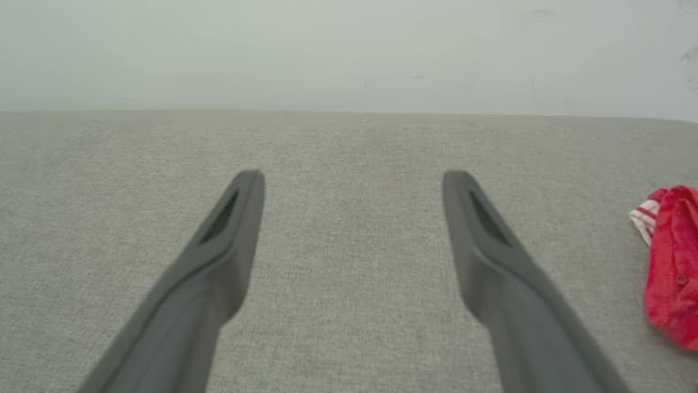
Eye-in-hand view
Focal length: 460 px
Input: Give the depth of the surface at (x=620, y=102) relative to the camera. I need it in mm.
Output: Maybe 610 mm.
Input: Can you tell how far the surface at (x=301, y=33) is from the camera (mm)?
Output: The camera is 615 mm from the surface at (x=301, y=33).
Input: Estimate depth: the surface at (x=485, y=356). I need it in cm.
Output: I'd say 24.8 cm.
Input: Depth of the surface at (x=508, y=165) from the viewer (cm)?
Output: Looks like 39.0 cm.
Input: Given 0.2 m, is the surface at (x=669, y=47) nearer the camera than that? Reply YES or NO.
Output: NO
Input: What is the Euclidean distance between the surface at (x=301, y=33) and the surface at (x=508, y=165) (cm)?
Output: I get 36.5 cm.
